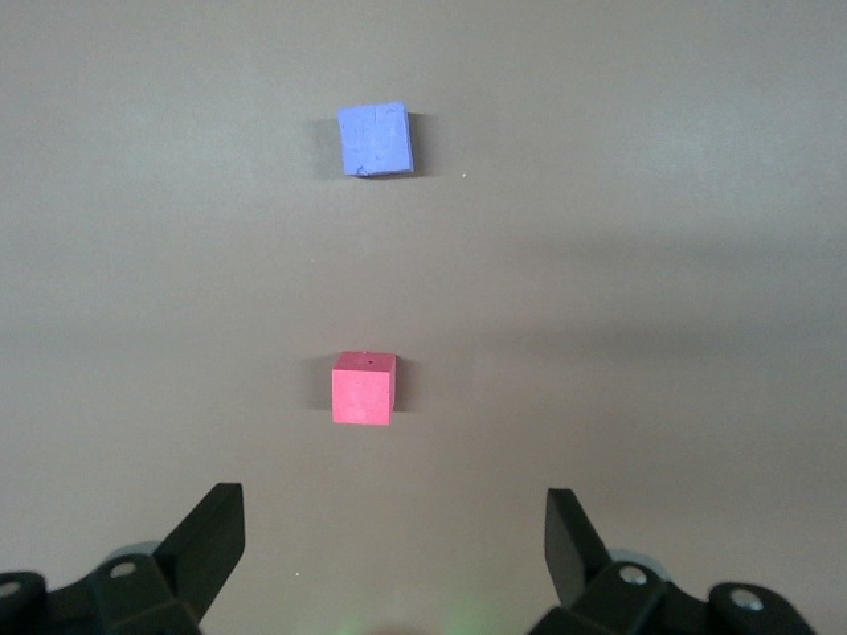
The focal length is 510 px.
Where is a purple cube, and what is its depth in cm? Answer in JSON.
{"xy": [375, 140], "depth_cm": 46.6}
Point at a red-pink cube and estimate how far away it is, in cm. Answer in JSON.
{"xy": [361, 388], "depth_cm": 52.6}
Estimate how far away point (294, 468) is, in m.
0.617
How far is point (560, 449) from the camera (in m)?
0.599
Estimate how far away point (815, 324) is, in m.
0.553
